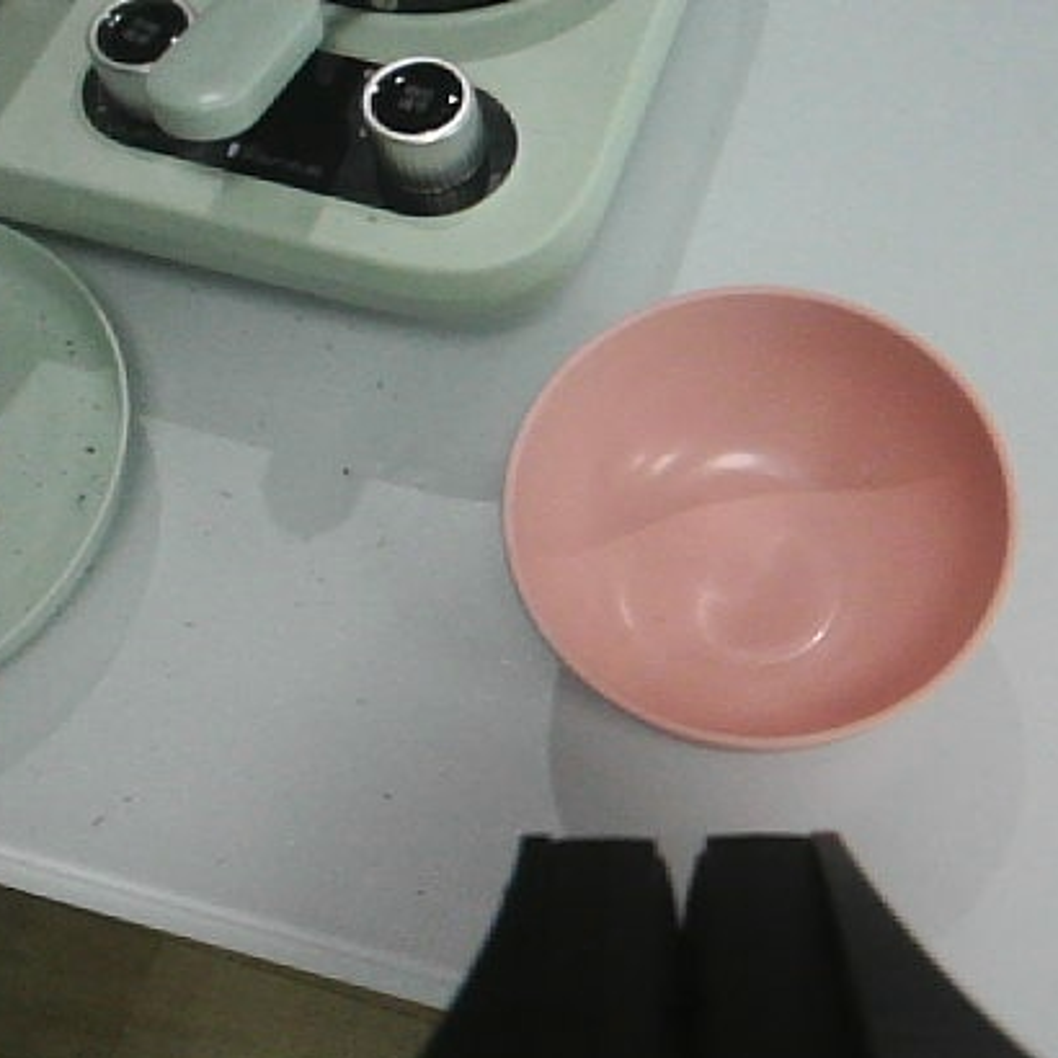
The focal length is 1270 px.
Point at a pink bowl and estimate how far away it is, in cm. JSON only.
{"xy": [759, 496], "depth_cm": 38.9}
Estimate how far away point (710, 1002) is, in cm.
9.0
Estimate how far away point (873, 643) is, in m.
0.364
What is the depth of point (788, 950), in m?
0.095
